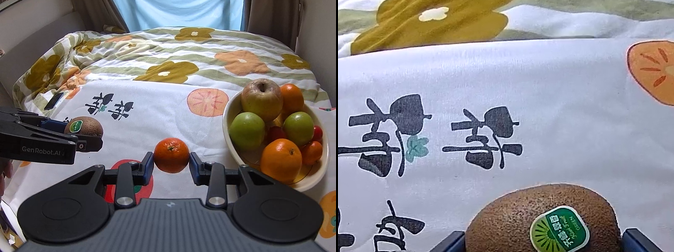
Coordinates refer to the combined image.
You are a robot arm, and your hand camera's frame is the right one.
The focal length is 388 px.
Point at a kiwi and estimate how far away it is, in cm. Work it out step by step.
Position in the image: (545, 243)
Edge pixels: (466, 247), (619, 242)
Size in the image = sqrt((619 - 466)**2 + (247 - 242)**2) = 153 px
True size ~ 5.6 cm
Distance = focal length * true size / size in the image = 388 * 5.6 / 153 = 14.2 cm
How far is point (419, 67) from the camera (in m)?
0.29
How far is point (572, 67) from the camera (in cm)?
30.8
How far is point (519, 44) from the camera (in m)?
0.32
